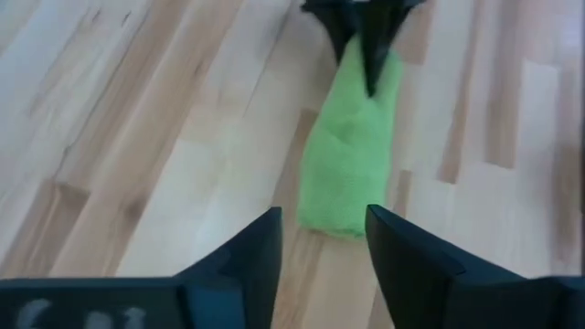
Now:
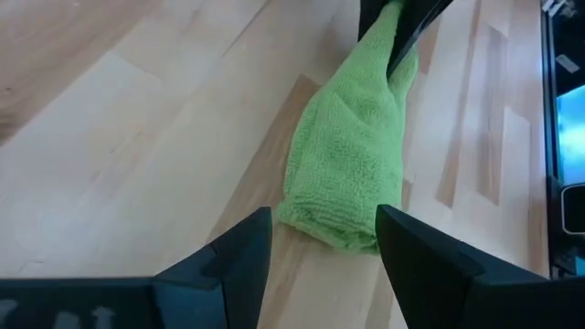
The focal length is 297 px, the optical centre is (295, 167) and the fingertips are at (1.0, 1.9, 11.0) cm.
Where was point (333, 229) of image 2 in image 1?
[331, 229]
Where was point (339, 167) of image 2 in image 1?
[325, 184]
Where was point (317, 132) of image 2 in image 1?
[310, 163]
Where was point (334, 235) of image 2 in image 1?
[335, 232]
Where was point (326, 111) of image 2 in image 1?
[314, 142]
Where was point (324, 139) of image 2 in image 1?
[314, 164]
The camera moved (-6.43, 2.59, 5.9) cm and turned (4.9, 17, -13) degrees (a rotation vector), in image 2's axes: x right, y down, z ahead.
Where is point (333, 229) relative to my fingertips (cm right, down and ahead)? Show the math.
Match in image 1: (331, 229)
Lens distortion: small
With the camera's turn undone = (331, 229) rotated by (-4.9, -17, 13) degrees = (224, 254)
Shift in x = 224 − 333 = -109 px
Pixels from centre = 224 − 295 = -71 px
Depth = (focal length × move right − pixels from centre × move ahead) ÷ shift = (297 × (-6.43) − (-71) × 5.9) ÷ (-109) = (-1909.71 − (-418.9)) ÷ (-109) = -1490.81 ÷ (-109) = 13.7 cm
Right of the camera = (x − centre x) × depth ÷ focal length = (333 − 295) × 13.7 ÷ 297 = 1.8 cm
Down from the camera = (y − centre y) × depth ÷ focal length = (229 − 167) × 13.7 ÷ 297 = 2.9 cm
Offset = (right, down, depth) − fingertips = (1.8, 2.9, 13.7) − (1.0, 1.9, 11.0) = (0.8, 1.0, 2.7) cm
Between the fingers? no
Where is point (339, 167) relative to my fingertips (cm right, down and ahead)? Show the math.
Match in image 1: (325, 184)
Lens distortion: small
With the camera's turn undone = (325, 184) rotated by (-4.9, -17, 13) degrees = (229, 206)
Shift in x = 229 − 339 = -110 px
Pixels from centre = 229 − 295 = -66 px
Depth = (focal length × move right − pixels from centre × move ahead) ÷ shift = (297 × (-6.43) − (-66) × 5.9) ÷ (-110) = (-1909.71 − (-389.4)) ÷ (-110) = -1520.31 ÷ (-110) = 13.8 cm
Right of the camera = (x − centre x) × depth ÷ focal length = (339 − 295) × 13.8 ÷ 297 = 2.0 cm
Down from the camera = (y − centre y) × depth ÷ focal length = (167 − 167) × 13.8 ÷ 297 = 0.0 cm
Offset = (right, down, depth) − fingertips = (2.0, 0.0, 13.8) − (1.0, 1.9, 11.0) = (1.0, -1.9, 2.8) cm
Between the fingers? no
